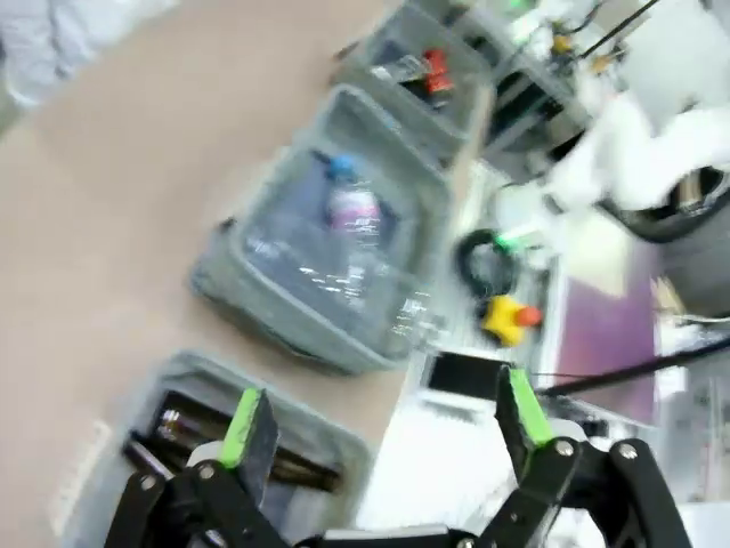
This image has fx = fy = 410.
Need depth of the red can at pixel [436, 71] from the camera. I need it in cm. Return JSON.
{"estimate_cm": 71.6}
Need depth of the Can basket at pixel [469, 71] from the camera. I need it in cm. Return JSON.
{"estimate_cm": 75.0}
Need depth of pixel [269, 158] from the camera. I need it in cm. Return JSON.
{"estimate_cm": 50.9}
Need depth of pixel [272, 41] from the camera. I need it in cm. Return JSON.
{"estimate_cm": 57.9}
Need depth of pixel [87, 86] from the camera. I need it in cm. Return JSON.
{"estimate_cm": 40.4}
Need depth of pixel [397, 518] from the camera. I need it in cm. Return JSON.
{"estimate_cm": 57.9}
